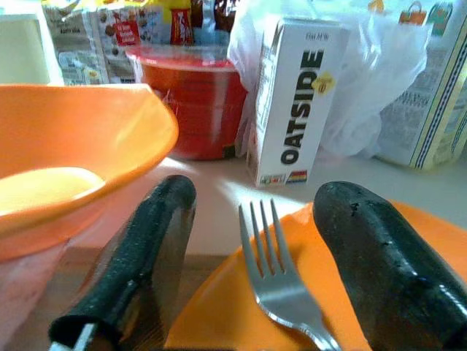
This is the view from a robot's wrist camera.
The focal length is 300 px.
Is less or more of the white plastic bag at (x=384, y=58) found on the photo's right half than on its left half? More.
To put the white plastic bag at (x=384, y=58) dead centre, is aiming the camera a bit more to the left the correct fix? No.
